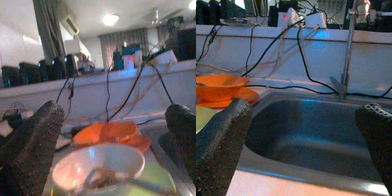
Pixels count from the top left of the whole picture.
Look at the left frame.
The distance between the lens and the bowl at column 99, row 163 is 34 centimetres.
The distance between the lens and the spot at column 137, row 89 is 65 centimetres.
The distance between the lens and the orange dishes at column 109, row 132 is 54 centimetres.
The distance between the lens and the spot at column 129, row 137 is 42 centimetres.
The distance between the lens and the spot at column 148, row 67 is 62 centimetres.
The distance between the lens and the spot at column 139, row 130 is 60 centimetres.
